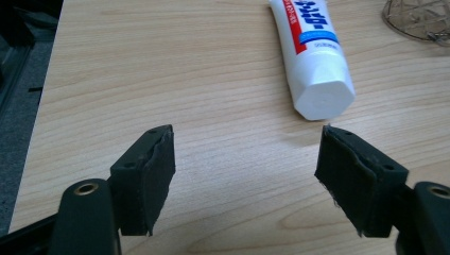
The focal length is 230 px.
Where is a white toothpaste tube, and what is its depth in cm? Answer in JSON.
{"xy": [319, 79], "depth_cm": 13.6}
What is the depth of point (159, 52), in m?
0.20
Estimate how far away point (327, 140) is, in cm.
9.3
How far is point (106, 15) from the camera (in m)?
0.22
